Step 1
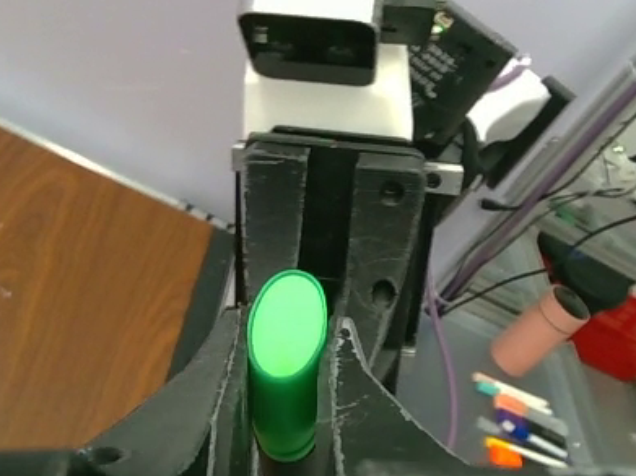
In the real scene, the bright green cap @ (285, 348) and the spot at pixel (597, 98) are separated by 27.9 inches, point to point.
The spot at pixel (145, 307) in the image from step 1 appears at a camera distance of 26.3 inches.
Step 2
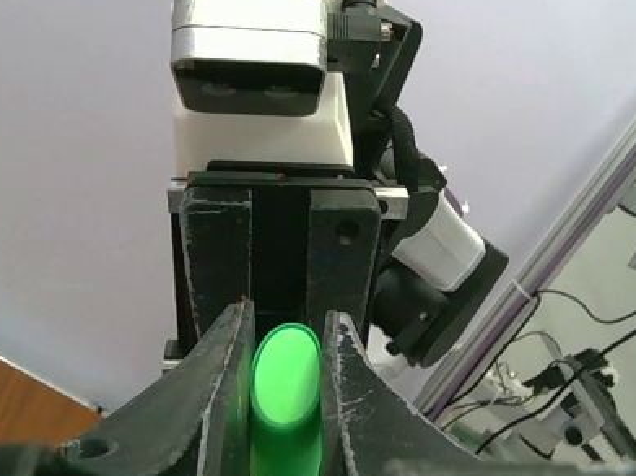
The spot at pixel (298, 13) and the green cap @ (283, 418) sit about 4.0 inches from each other.
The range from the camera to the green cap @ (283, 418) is 4.8 inches.
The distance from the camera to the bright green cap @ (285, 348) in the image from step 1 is 4.7 inches.
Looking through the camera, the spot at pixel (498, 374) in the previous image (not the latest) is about 35.0 inches away.
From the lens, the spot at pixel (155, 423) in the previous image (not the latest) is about 3.3 inches away.
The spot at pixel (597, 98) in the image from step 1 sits 28.3 inches from the camera.
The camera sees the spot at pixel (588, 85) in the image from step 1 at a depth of 28.8 inches.
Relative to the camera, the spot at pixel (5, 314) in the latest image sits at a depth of 32.1 inches.
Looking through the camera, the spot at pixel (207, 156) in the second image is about 8.1 inches away.
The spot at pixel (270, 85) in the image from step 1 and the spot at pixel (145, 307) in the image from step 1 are 19.6 inches apart.
